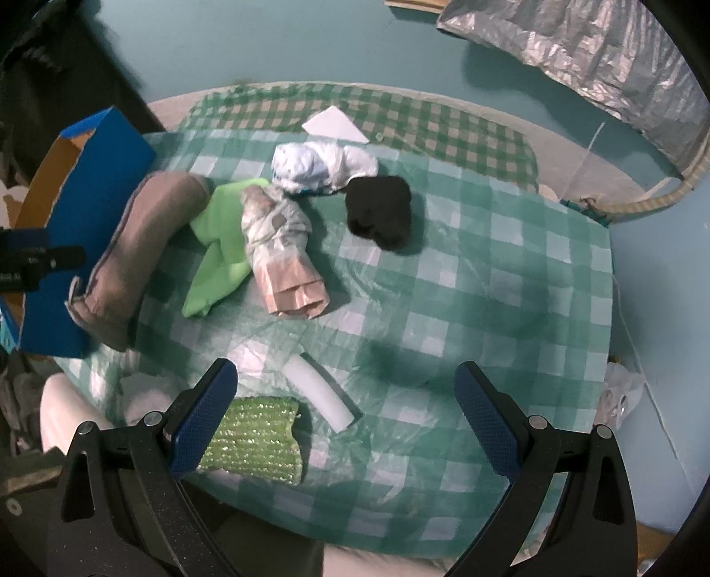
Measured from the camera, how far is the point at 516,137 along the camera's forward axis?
602 mm

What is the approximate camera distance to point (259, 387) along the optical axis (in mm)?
209

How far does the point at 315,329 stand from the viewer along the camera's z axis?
0.719ft

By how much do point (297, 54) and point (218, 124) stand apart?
0.345 m

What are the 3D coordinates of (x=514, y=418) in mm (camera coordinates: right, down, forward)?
(53, 41, 66)

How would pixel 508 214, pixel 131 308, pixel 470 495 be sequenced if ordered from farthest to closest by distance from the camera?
pixel 508 214 → pixel 131 308 → pixel 470 495

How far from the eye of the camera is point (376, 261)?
0.230m

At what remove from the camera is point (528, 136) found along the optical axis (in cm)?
62.1

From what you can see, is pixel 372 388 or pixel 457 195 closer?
pixel 372 388

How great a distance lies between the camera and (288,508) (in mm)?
179

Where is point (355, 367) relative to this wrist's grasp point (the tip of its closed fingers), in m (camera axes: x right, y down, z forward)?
(0.008, 0.027, 0.080)

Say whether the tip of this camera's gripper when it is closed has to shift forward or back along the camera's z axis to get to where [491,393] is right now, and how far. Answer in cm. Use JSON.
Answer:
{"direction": "back", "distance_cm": 4.9}

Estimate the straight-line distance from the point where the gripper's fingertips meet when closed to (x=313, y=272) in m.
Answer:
0.089

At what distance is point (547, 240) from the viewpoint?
22.1 centimetres

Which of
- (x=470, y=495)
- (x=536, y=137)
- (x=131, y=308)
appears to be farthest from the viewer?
(x=536, y=137)

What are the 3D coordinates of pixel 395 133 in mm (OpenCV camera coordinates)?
(140, -416, 650)

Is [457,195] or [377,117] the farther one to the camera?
[377,117]

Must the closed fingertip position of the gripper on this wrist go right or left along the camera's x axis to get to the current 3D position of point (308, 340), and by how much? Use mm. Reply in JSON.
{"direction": "left", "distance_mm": 29}

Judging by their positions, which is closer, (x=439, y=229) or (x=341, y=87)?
(x=439, y=229)

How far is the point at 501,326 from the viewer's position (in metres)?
0.207

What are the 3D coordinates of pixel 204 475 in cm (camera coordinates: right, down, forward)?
(-13.2, 17.8, 18.9)

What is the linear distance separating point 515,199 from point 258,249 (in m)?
0.253

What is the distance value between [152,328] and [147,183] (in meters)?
0.173

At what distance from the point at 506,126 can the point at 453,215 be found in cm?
68.7

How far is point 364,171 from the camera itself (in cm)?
22.8

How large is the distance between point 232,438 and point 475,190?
1.044 feet
